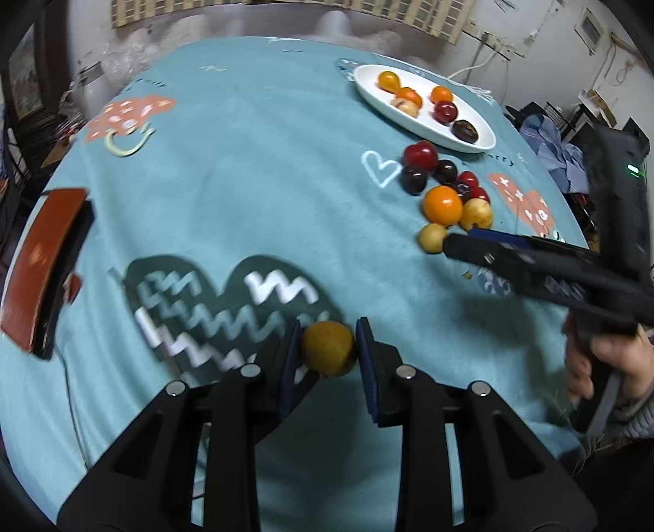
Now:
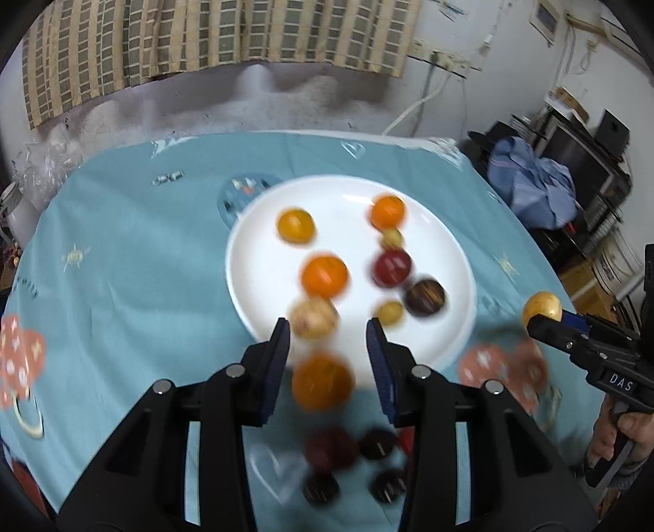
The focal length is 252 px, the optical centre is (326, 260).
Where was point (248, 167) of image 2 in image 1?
[350, 58]
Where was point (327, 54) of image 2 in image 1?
[398, 15]
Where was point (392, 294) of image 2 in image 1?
[444, 126]
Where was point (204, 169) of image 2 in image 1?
[318, 52]
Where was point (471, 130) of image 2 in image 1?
[508, 105]
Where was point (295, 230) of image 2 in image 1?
[390, 80]
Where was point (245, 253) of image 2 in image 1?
[361, 81]
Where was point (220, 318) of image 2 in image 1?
[345, 100]
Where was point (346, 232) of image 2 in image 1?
hidden
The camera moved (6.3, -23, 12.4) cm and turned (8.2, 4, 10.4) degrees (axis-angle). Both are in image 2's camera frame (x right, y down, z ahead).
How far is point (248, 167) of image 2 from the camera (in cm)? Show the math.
In image 1: (350, 58)
Lens distortion: too large to triangulate
Estimated depth ≈ 33.9 cm
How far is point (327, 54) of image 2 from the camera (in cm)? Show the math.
In image 1: (398, 15)
Lens distortion: too large to triangulate
Estimated depth ≈ 61.6 cm
